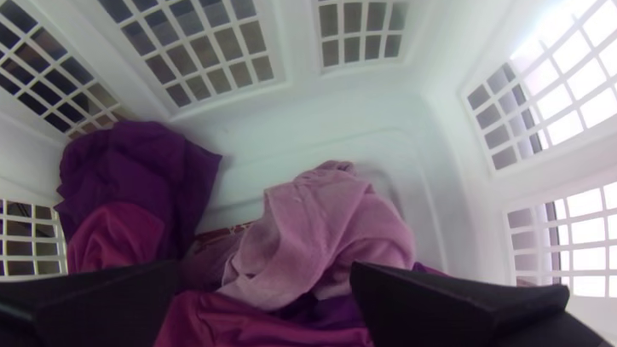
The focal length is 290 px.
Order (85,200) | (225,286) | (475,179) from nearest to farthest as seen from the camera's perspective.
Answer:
(225,286) → (85,200) → (475,179)

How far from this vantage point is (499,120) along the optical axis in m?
0.224

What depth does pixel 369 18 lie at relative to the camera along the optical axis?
0.734ft

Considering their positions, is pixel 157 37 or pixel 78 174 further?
pixel 78 174

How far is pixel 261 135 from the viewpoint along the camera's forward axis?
287mm

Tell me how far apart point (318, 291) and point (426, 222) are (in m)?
0.162

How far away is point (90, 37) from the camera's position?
0.507 feet

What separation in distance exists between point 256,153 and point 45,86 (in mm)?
214

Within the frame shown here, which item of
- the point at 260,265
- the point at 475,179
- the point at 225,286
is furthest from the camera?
the point at 475,179

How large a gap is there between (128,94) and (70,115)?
0.069m

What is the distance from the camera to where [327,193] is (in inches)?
6.11

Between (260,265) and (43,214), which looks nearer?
(260,265)

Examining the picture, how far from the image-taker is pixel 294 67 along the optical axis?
0.841 feet

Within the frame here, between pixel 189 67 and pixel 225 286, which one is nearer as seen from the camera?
pixel 225 286

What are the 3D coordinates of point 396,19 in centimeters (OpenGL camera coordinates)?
(8.2, 13.6, -22.8)

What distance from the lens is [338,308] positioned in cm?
15.5

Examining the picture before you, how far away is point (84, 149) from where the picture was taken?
234 millimetres

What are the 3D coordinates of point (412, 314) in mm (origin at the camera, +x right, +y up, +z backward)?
(30, -37, -70)

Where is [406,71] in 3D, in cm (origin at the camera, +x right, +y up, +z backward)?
(10.5, 10.7, -28.5)

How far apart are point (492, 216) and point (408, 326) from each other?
23.7 cm

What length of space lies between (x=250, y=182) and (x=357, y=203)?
0.494ft

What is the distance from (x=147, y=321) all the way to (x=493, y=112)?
290 millimetres

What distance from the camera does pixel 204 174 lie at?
263 mm
